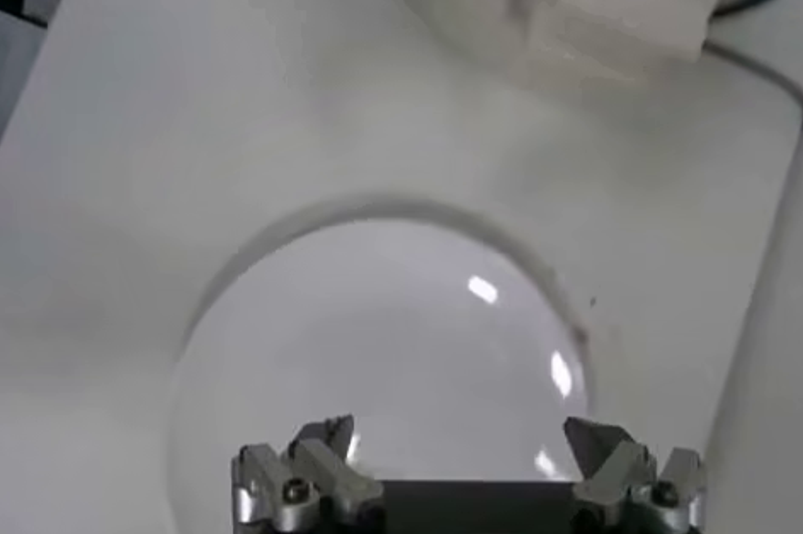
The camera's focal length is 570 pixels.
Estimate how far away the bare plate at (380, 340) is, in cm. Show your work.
True size ≈ 28.9 cm
Edges: (176, 415), (564, 327)
Size in the image = √((564 − 176)² + (415 − 327)²) = 398 px
Distance from the camera = focal length × true size / size in the image = 570 × 28.9 / 398 = 41.4 cm
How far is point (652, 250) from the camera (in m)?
0.49
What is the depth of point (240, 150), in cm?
40.8
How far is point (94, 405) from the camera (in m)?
0.38
